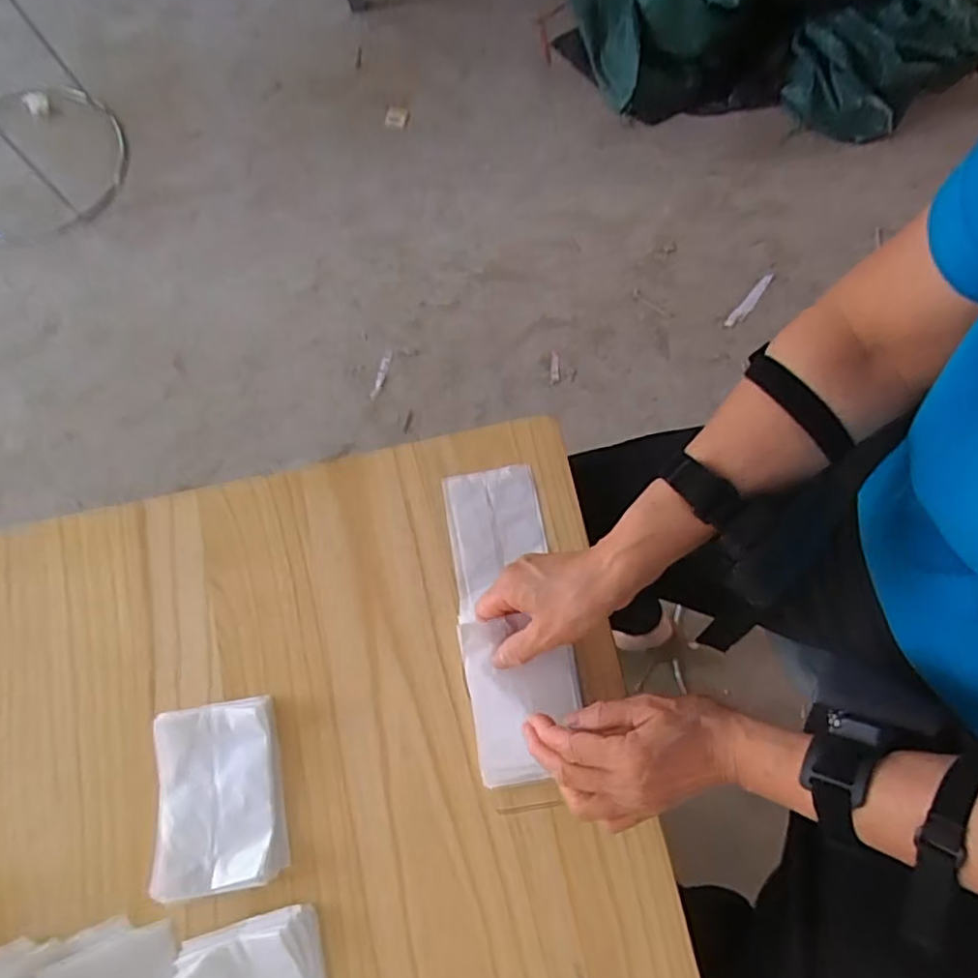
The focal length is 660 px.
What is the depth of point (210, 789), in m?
0.475
